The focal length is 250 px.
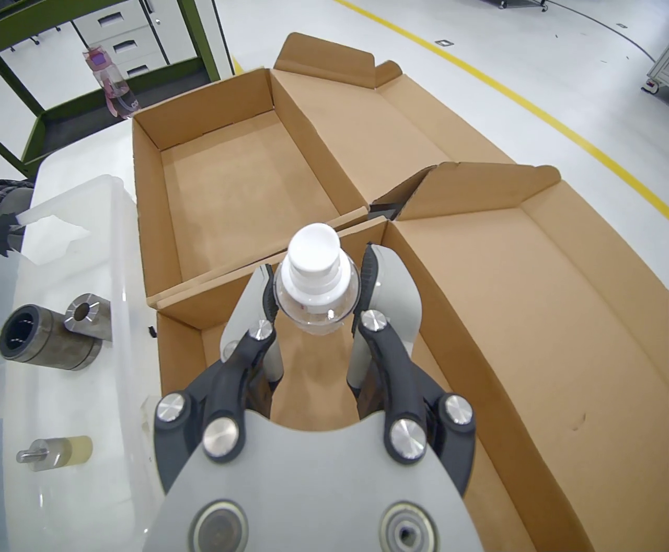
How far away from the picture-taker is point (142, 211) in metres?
0.264

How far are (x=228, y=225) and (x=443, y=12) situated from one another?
10.235ft

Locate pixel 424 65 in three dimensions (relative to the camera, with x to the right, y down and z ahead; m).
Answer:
(0.657, -1.335, 1.587)

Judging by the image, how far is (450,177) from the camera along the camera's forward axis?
21.0cm

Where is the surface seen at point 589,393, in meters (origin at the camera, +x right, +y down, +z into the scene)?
(0.197, 0.096, 0.166)

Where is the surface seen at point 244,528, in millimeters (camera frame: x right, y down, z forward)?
(-15, 49, 43)

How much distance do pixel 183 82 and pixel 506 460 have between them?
1.280 meters

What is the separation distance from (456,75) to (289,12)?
1.837 meters

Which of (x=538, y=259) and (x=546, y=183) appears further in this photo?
(x=546, y=183)

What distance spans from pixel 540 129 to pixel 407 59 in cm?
98.9

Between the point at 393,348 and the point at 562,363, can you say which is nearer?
the point at 393,348

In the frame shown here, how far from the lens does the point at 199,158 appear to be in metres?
0.381

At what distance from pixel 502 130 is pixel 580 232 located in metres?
1.330

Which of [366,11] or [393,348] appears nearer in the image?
[393,348]

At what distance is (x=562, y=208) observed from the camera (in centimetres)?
27.9

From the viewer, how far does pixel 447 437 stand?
61mm

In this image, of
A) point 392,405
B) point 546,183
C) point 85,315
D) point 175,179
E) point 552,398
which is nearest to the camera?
point 392,405

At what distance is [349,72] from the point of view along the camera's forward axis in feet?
1.364

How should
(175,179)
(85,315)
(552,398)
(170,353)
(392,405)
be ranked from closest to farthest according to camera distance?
1. (392,405)
2. (552,398)
3. (170,353)
4. (85,315)
5. (175,179)

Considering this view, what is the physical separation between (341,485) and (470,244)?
0.758 ft

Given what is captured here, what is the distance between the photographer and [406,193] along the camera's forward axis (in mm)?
218

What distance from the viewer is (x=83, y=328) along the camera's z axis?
221 millimetres

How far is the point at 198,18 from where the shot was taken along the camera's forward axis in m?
0.592
